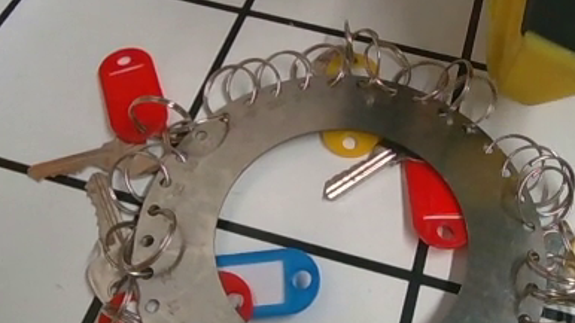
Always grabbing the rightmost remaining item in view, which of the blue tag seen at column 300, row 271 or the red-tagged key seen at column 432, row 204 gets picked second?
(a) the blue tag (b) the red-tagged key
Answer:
a
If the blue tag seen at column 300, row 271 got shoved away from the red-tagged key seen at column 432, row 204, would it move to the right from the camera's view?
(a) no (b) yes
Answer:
a
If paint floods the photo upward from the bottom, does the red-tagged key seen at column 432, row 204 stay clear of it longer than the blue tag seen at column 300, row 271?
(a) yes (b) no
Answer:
a
